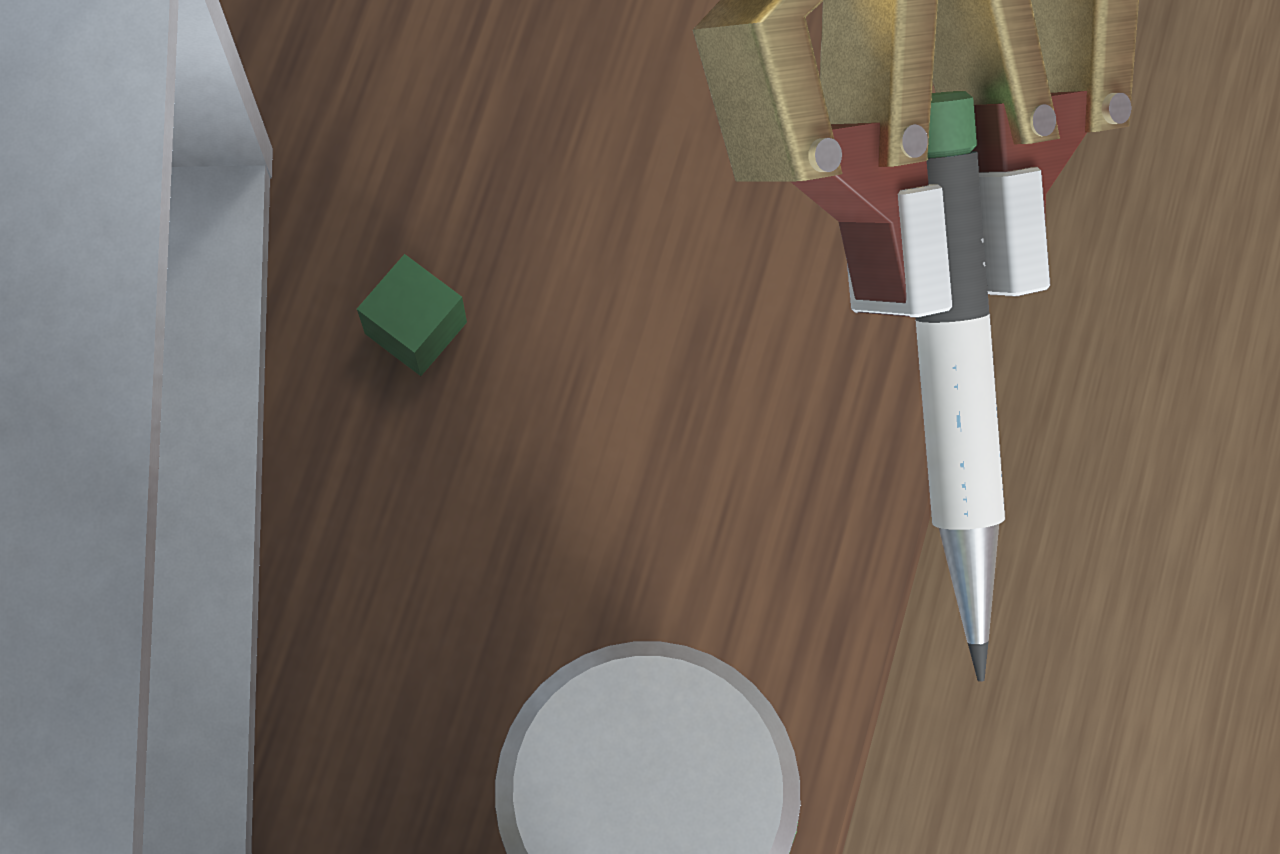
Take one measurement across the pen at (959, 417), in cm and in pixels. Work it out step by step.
Actual size: about 8.8 cm
Opposite edges: (935, 93), (980, 681)
Size in the image = sqrt((980 - 935)^2 + (681 - 93)^2) = 590 px
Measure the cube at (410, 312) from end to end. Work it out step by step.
Actual size: about 2.7 cm
Opposite edges: (376, 287), (449, 342)
Size in the image = sqrt((449 - 376)^2 + (342 - 287)^2) = 91 px
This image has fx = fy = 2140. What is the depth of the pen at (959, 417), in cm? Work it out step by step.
Distance from the camera = focal length * actual size / size in the image = 2140 * 8.8 / 590 = 31.9 cm
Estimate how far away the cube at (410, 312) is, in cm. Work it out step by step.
Distance from the camera = focal length * actual size / size in the image = 2140 * 2.7 / 91 = 63.5 cm
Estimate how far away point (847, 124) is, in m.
0.299
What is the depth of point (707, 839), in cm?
45.6
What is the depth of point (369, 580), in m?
0.596
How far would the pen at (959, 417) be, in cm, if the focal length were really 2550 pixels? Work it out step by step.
Distance from the camera = focal length * actual size / size in the image = 2550 * 8.8 / 590 = 38.0 cm
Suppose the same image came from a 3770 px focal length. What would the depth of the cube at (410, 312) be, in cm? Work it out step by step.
Distance from the camera = focal length * actual size / size in the image = 3770 * 2.7 / 91 = 111.9 cm
